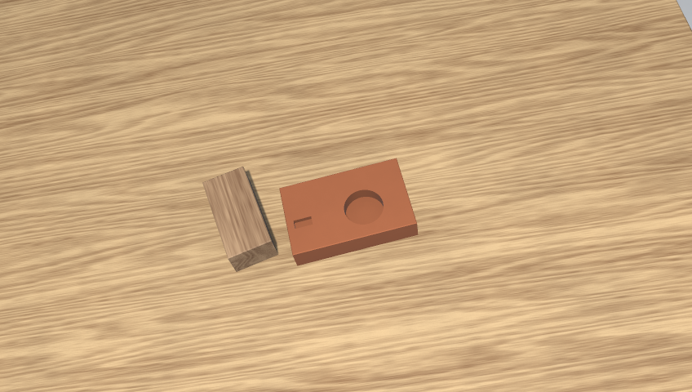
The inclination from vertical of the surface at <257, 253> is 0°.
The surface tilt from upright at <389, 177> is 90°.
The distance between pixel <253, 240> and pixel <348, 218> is 77 mm.
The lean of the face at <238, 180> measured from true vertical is 90°.
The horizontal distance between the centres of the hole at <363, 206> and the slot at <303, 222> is 49 mm.
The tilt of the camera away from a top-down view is 31°.
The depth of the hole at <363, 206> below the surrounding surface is 11 mm.
